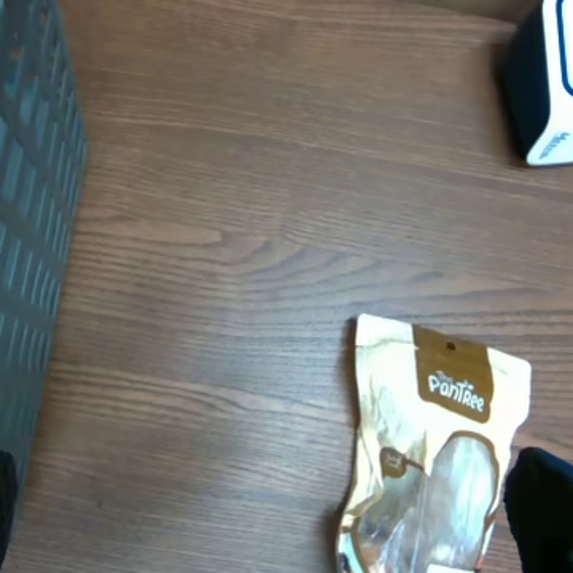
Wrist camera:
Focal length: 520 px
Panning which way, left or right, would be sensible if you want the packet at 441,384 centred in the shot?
Right
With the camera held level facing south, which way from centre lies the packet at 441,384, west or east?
West
